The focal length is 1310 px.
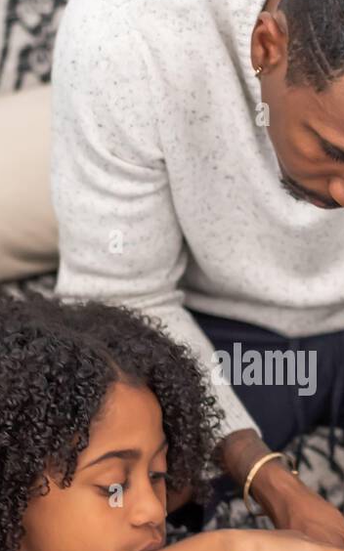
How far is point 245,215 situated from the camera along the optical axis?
1510 millimetres

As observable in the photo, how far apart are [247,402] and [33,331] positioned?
0.43 meters

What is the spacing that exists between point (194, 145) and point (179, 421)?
0.34 meters

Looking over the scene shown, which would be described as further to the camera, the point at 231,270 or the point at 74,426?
the point at 231,270

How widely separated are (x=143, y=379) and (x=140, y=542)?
0.17 m

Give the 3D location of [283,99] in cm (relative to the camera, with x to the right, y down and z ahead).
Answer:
(11, -17, 126)

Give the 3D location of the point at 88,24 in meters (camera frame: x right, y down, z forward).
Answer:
(-0.09, -0.26, 1.43)

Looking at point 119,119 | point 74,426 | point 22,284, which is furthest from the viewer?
point 22,284

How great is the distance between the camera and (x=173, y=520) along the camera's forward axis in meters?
1.50

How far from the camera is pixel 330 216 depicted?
4.90 ft

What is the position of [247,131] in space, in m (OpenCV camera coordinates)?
(0.08, -0.16, 1.45)

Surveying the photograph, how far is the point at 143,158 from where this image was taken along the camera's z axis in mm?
1460

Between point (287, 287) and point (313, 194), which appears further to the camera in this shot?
point (287, 287)

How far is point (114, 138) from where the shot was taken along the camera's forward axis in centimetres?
145

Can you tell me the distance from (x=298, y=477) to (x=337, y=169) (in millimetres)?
363

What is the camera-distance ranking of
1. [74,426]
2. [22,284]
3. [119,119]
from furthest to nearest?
[22,284] → [119,119] → [74,426]

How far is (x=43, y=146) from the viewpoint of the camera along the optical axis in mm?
1970

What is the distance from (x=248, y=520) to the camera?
159 centimetres

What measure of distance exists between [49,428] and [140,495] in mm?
98

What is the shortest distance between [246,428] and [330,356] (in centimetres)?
20

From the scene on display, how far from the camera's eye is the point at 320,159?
1.24m

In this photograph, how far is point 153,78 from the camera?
4.71 ft

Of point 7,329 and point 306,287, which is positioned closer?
point 7,329
